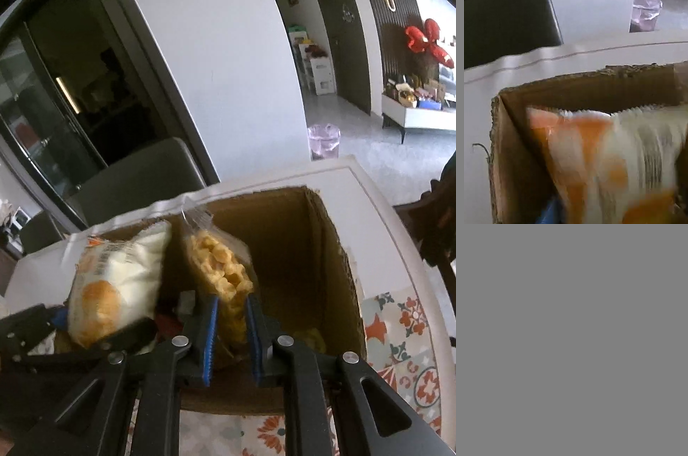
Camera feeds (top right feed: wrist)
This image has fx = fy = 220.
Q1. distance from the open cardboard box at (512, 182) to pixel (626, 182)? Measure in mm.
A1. 67mm.

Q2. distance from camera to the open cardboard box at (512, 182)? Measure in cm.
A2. 12.6cm.

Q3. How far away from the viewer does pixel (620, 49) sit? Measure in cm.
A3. 38.4cm.

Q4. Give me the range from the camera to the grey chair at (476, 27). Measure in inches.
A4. 14.8in.

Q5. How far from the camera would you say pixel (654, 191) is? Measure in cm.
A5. 10.6cm.

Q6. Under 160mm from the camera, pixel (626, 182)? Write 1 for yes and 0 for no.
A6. 1

